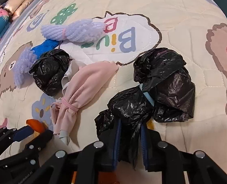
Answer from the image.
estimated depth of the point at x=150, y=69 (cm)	11
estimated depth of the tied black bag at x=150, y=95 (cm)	11
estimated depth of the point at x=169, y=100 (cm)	10
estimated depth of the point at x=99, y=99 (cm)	16
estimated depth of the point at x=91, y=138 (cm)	14
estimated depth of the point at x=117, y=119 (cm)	11
